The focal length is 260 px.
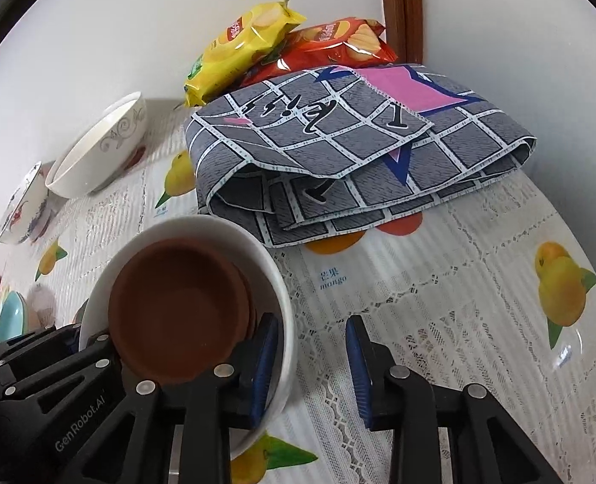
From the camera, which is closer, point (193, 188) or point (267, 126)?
point (267, 126)

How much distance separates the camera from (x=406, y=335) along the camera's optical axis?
0.13 metres

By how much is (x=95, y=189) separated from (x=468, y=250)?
0.43 metres

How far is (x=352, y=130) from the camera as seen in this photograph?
186mm

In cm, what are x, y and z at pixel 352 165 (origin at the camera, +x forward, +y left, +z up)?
(16.0, -3.4, 4.9)

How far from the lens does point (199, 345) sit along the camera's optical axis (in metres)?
0.11

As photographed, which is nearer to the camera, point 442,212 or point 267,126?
point 442,212

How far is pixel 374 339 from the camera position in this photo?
0.430 ft

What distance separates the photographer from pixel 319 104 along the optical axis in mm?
205

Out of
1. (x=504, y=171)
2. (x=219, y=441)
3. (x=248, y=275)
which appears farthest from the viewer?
(x=504, y=171)

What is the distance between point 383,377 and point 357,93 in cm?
21.9

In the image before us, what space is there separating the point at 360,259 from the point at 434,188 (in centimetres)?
6.9

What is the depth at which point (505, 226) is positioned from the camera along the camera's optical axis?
5.78 inches

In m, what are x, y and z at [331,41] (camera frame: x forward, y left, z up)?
(0.241, -0.036, 0.238)

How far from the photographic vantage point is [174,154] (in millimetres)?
276

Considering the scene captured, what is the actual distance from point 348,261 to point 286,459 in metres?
0.12

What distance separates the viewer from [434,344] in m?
0.12

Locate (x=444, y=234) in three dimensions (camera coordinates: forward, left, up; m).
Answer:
(0.155, -0.097, 0.006)

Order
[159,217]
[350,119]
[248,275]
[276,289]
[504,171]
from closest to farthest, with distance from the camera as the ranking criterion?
[276,289]
[248,275]
[504,171]
[350,119]
[159,217]

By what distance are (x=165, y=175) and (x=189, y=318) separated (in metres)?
0.20

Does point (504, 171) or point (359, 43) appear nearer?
point (504, 171)

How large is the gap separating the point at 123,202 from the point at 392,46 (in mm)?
515

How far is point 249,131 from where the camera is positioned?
0.18 metres
